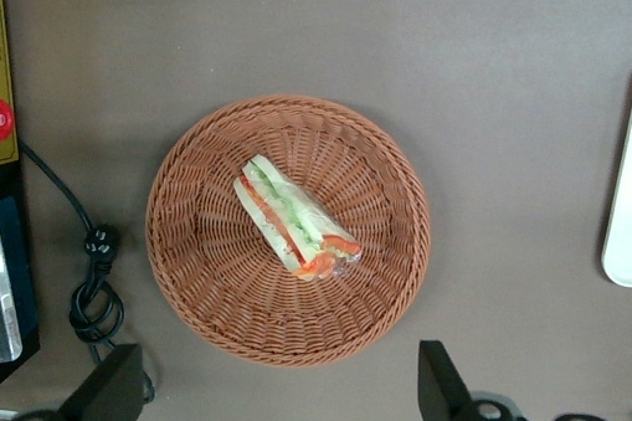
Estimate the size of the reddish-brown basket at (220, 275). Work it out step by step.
Physical span ≈ 28.9 cm
Edges: (147, 230), (428, 230)
Span in the image = 428 - 147 = 281 px
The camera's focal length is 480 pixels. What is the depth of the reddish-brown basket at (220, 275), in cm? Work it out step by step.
Depth = focal length × physical span / span in the image = 480 × 28.9 / 281 = 49.4 cm
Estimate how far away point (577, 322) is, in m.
0.568
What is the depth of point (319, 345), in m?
0.522
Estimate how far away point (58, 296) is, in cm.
56.3
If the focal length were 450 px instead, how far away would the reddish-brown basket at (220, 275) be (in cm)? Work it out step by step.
Depth = focal length × physical span / span in the image = 450 × 28.9 / 281 = 46.3 cm
